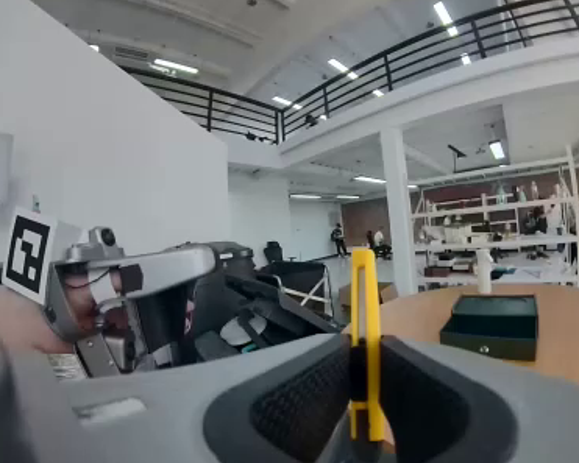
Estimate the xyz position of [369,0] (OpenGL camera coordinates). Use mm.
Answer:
(1014, 3880, -2775)

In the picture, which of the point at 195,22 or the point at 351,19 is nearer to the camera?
the point at 351,19

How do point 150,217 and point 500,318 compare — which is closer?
point 500,318

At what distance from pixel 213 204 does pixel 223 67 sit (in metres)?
5.891

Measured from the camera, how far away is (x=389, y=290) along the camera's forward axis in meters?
2.688

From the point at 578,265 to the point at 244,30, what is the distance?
7.655 m

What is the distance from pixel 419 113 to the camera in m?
2.316

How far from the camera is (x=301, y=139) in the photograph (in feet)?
12.652

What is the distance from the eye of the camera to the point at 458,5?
2.654 metres

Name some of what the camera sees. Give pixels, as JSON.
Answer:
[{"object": "yellow knife", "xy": [362, 331]}]

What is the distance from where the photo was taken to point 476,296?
58.6 centimetres

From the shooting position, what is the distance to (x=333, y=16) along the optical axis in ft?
11.085

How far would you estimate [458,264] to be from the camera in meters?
2.512

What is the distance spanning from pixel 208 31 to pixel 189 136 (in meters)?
5.000

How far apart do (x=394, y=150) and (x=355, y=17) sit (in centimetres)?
289.4

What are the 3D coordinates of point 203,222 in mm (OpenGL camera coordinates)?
(-736, 74, -2085)

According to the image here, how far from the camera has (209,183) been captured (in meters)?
2.207

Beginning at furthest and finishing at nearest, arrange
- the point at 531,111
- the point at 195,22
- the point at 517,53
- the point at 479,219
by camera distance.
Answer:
1. the point at 479,219
2. the point at 195,22
3. the point at 531,111
4. the point at 517,53
